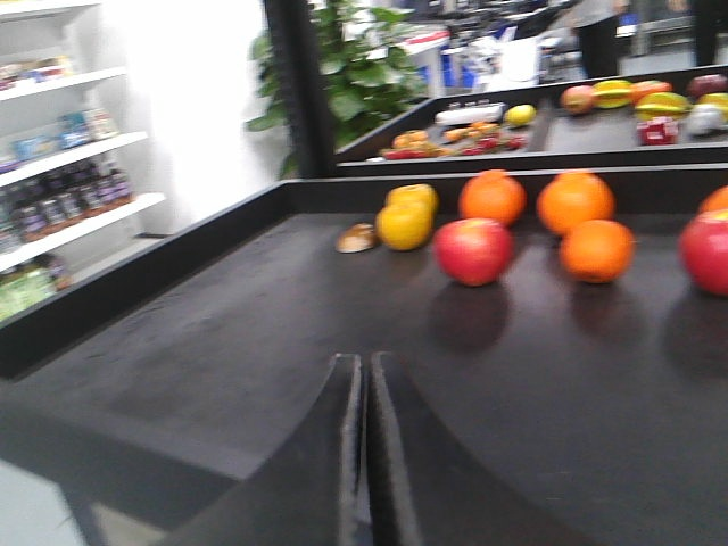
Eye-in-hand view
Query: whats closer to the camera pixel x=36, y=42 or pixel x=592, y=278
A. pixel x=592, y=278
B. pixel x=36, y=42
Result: A.
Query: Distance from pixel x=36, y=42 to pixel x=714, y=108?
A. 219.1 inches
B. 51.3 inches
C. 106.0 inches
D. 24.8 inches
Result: C.
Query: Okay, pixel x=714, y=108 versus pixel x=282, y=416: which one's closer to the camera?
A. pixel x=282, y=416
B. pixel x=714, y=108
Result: A.
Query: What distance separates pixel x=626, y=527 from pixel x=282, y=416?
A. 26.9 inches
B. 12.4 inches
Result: B.
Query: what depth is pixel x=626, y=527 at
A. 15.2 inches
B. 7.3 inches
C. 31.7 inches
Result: A.
